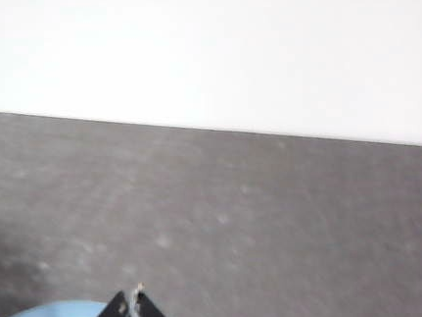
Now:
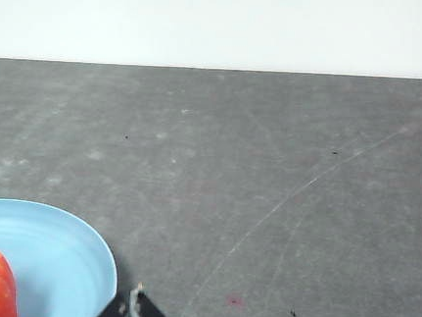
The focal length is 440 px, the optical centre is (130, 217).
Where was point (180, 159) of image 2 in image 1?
[240, 249]
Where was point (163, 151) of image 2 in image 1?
[224, 239]
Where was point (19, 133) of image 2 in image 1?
[96, 214]
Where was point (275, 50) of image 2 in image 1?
[335, 118]
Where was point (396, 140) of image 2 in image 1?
out of view
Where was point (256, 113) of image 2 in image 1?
[313, 193]
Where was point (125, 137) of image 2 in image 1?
[190, 221]
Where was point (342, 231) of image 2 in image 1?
out of view
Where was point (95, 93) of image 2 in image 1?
[162, 165]
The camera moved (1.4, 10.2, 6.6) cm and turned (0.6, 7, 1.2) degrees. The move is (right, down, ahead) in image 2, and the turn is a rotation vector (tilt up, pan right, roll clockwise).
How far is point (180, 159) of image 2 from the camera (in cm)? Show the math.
In image 1: (240, 249)
Lens distortion: small
Corrected for the turn = (240, 249) rotated by (-0.6, -7, -1.2) degrees = (185, 251)
Disparity in y = 251 − 159 = 92 px
Pixels from centre = 251 − 217 = 34 px
Depth = (focal length × move down − pixels from centre × move ahead) / disparity = (440 × 10.2 − 34 × 6.6) / 92 = (4488 − 224.4) / 92 = 4263.6 / 92 = 46.3 cm
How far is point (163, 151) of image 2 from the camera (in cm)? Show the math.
In image 1: (224, 239)
Lens distortion: small
Corrected for the turn = (224, 239) rotated by (-0.6, -7, -1.2) degrees = (169, 242)
Disparity in y = 242 − 151 = 91 px
Pixels from centre = 242 − 217 = 25 px
Depth = (focal length × move down − pixels from centre × move ahead) / disparity = (440 × 10.2 − 25 × 6.6) / 91 = (4488 − 165) / 91 = 4323 / 91 = 47.5 cm
